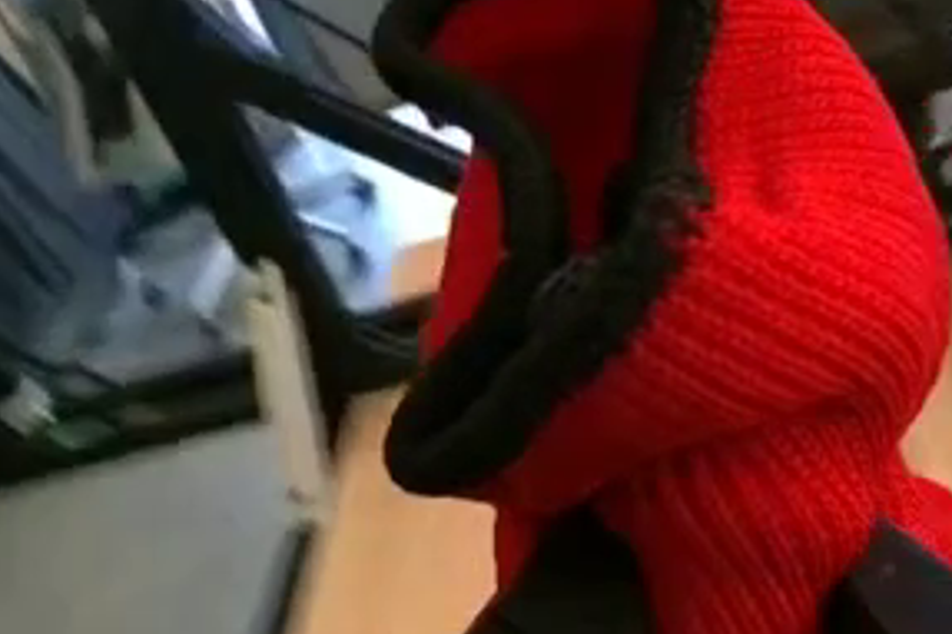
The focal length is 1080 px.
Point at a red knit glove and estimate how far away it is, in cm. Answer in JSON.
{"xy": [684, 234], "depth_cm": 7.9}
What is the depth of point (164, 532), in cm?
63.3
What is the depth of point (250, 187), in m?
0.595
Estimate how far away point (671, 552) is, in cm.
8.1
